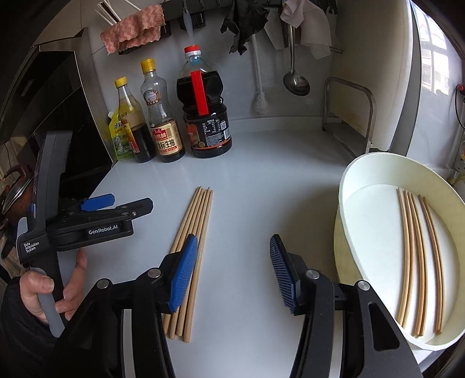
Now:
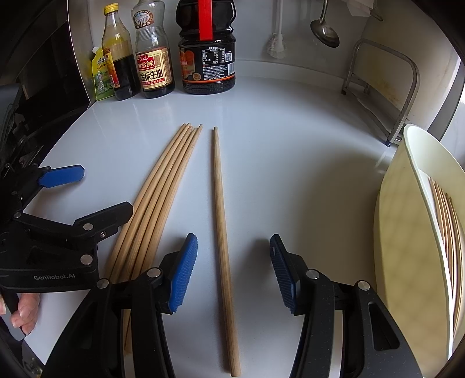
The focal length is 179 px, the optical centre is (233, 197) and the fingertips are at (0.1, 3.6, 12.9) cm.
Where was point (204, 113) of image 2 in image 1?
[213, 175]
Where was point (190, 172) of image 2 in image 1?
[209, 229]
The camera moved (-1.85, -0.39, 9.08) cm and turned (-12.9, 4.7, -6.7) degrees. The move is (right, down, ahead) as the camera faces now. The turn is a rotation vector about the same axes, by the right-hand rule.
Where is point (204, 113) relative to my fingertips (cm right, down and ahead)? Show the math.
Match in image 1: (213, 175)
Lens distortion: too large to triangulate
Depth by eye ≈ 23.5 cm
Right of the camera ≈ -4.2 cm
Down from the camera ≈ -12.1 cm
From the fingertips = (right, down, depth) − fingertips = (-4.2, -12.1, 23.5) − (0.1, 3.6, 12.9) = (-4.3, -15.7, 10.6) cm
Between the fingers? no
